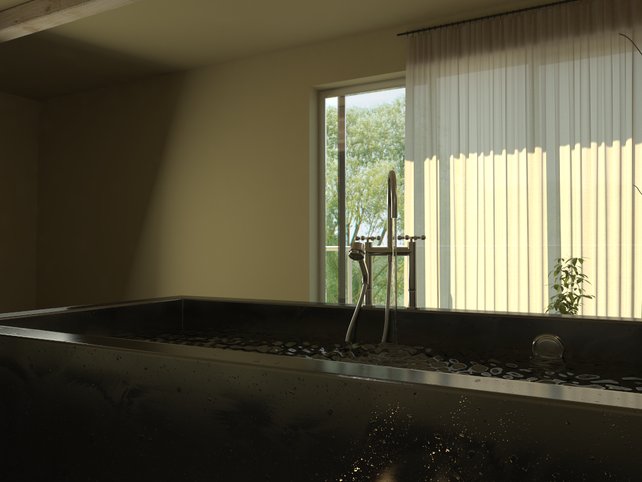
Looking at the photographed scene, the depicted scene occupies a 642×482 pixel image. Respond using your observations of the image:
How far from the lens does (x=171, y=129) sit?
5369 millimetres

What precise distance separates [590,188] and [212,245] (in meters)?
3.15

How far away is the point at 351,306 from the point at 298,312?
220 millimetres

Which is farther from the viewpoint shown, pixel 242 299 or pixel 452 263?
pixel 452 263

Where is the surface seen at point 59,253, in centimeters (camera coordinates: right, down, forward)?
(-287, 23, 612)

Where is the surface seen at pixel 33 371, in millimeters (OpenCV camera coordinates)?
(-647, 312, 1251)

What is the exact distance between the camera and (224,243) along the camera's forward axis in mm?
5022

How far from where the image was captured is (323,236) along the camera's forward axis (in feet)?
15.5

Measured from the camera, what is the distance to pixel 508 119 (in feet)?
12.5

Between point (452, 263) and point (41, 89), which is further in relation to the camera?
point (41, 89)

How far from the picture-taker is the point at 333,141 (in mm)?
4709

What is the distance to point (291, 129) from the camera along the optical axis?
4711mm

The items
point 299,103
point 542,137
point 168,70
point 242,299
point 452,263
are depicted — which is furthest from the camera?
point 168,70

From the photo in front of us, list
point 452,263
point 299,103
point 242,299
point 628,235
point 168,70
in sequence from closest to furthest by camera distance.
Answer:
point 242,299, point 628,235, point 452,263, point 299,103, point 168,70

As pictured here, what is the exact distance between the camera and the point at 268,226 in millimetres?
4794

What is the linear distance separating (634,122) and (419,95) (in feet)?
4.72

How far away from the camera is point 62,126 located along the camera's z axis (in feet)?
20.2

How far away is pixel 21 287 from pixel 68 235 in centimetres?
82

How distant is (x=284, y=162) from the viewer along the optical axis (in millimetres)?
4738

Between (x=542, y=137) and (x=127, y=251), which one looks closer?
(x=542, y=137)

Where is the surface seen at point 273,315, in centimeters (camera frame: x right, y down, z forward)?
(-18, 31, 211)

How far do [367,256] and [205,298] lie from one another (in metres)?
0.74

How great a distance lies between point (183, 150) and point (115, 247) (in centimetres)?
130
